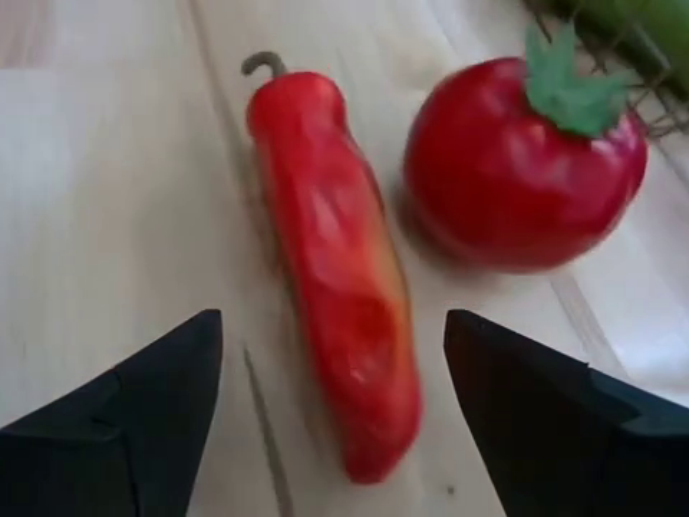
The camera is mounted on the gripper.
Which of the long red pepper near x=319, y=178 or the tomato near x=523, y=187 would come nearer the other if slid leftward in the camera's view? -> the tomato
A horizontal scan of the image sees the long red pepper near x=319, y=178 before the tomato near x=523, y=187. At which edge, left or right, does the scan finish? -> right
